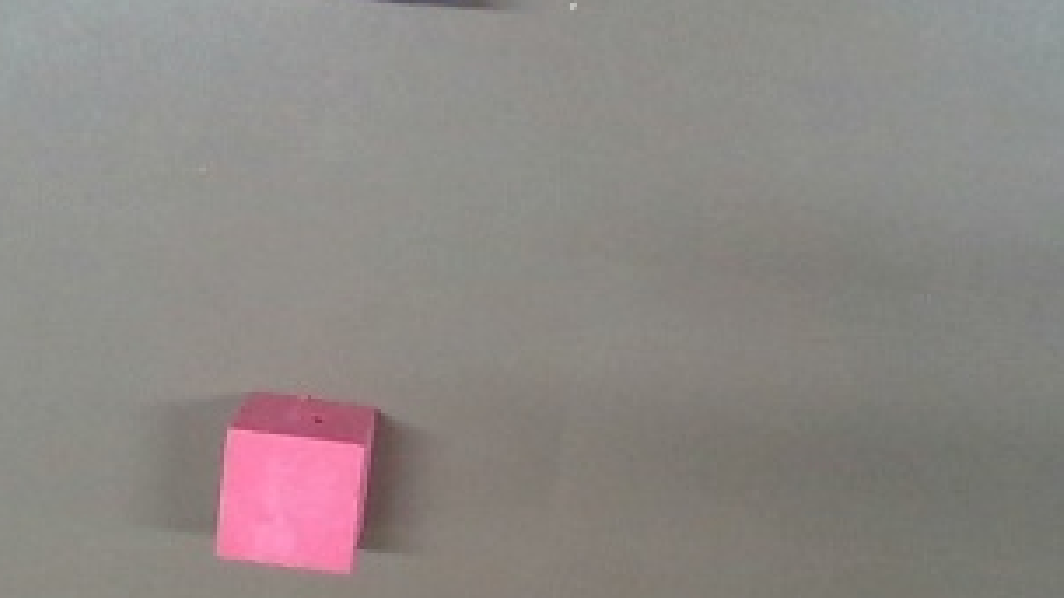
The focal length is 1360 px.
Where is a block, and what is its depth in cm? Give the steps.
Pixel: (299, 449)
Endpoints: (284, 563), (305, 396)
Span in the image = sqrt((305 - 284)^2 + (563 - 396)^2) = 168 px
True span: about 7.6 cm
Distance from the camera = focal length * true span / span in the image = 1360 * 7.6 / 168 = 61.5 cm
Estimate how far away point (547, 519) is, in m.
0.645
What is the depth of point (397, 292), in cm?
62.8
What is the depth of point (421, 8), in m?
0.609
